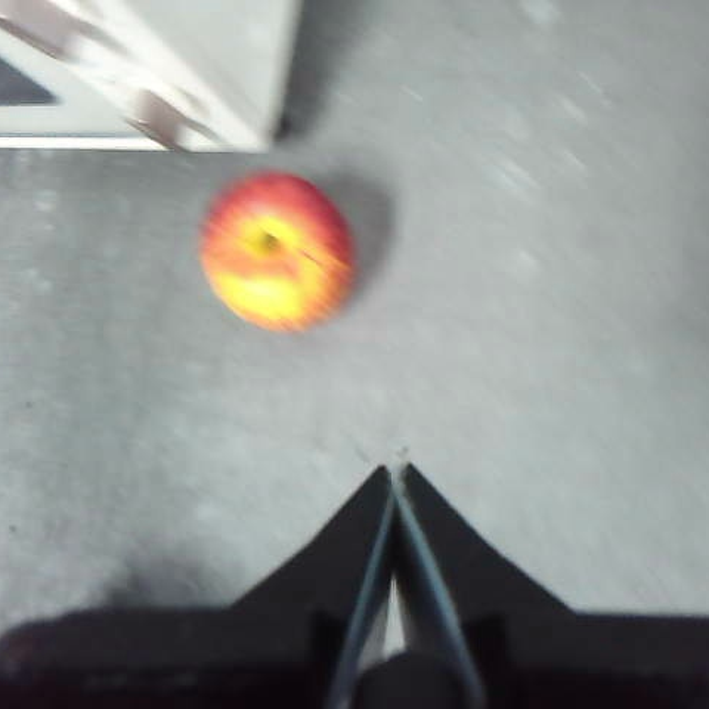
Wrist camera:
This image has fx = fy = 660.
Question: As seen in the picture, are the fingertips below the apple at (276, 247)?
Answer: Yes.

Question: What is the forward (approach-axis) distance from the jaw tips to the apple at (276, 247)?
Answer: 8.0 inches more.

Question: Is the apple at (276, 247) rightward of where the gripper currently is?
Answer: No.

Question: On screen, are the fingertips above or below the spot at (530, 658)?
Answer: The fingertips appear above the spot at (530, 658) in the camera image.

